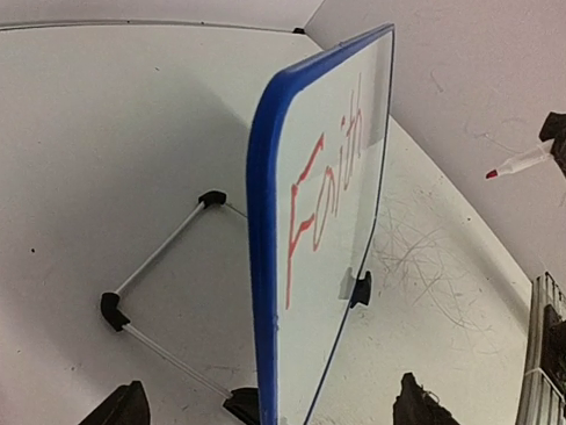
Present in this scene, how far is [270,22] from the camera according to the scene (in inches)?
29.20

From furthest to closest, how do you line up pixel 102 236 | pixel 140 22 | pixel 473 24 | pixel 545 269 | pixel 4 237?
pixel 545 269, pixel 473 24, pixel 140 22, pixel 102 236, pixel 4 237

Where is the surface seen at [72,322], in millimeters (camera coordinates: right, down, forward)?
(-128, 68, 212)

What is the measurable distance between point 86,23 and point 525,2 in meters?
0.734

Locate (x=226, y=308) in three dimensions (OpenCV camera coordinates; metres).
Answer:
(-0.041, 0.071, 0.284)

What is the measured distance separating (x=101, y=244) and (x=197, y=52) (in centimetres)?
34.1

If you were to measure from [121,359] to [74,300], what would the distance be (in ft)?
0.156

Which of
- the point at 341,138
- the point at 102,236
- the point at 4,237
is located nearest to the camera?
the point at 341,138

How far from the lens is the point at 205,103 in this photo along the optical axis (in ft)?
1.420

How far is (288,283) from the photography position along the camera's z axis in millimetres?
114

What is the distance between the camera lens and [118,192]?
293 mm

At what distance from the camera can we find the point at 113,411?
0.245 feet

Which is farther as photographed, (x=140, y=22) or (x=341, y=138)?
(x=140, y=22)

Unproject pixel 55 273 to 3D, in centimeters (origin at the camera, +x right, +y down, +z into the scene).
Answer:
(-14.6, 4.0, 22.3)

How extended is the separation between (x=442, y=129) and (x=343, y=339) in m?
0.562

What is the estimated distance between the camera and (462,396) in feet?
1.193

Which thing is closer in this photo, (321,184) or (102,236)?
(321,184)

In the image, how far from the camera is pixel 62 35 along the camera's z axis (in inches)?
14.43

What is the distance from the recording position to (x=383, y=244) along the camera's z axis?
454 mm

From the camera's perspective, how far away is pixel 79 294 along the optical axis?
226 millimetres

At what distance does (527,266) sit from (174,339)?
72.3 centimetres

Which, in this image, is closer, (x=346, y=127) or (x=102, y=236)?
(x=346, y=127)

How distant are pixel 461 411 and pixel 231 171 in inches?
13.54
